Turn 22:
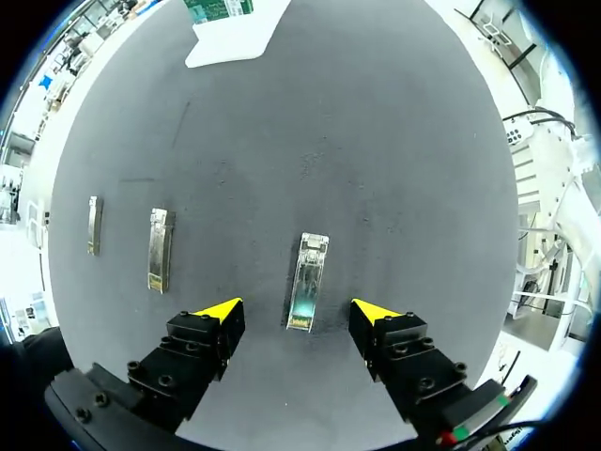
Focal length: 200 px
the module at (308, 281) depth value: 11 centimetres.
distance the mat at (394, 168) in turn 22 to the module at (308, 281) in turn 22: 9 centimetres.
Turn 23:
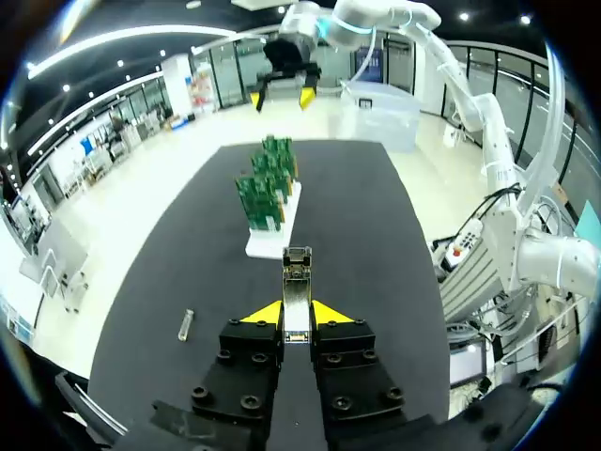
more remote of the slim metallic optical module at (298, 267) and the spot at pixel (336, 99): The spot at pixel (336, 99).
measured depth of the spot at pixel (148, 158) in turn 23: 322 centimetres.
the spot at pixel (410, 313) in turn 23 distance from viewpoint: 26 centimetres.
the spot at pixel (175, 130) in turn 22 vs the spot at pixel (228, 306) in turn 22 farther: The spot at pixel (175, 130) in turn 22.
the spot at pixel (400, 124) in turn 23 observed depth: 196 centimetres.
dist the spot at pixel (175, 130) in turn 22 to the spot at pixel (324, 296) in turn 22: 16 centimetres.
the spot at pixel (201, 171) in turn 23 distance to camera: 64 centimetres.
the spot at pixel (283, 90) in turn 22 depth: 12 centimetres.
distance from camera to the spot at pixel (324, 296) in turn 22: 11 centimetres.
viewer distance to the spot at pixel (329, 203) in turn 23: 46 centimetres.
